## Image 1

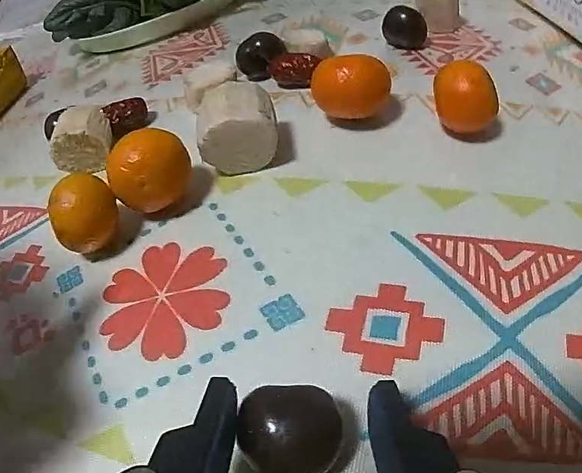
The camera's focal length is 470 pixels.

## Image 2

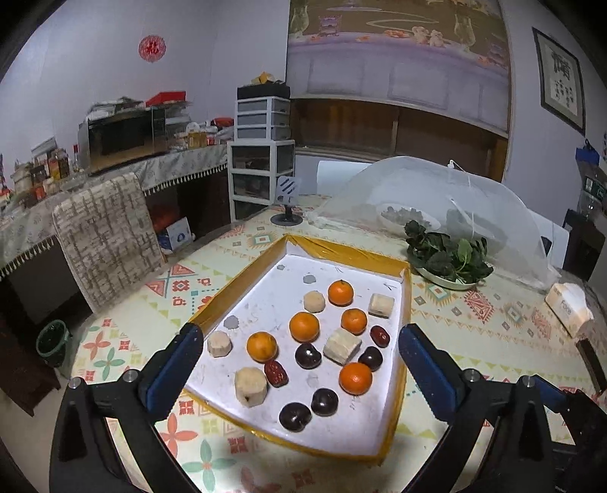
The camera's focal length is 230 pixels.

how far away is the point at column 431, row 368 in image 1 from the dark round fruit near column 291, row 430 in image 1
2.0 in
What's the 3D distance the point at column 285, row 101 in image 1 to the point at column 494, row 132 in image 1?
4.3 in
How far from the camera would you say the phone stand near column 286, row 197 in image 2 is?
21.6 in
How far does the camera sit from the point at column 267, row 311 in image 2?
12.3 in
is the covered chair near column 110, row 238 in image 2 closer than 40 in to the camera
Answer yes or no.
yes
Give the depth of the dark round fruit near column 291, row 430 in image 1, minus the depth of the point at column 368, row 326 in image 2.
-7.4 in
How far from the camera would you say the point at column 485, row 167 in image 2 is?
44.0 in
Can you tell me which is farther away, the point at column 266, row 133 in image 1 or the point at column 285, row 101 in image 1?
the point at column 285, row 101 in image 1
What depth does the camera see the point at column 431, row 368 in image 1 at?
5.2 in
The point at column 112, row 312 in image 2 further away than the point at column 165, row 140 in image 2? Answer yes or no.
no
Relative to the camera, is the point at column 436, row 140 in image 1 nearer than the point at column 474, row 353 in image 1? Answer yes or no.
no
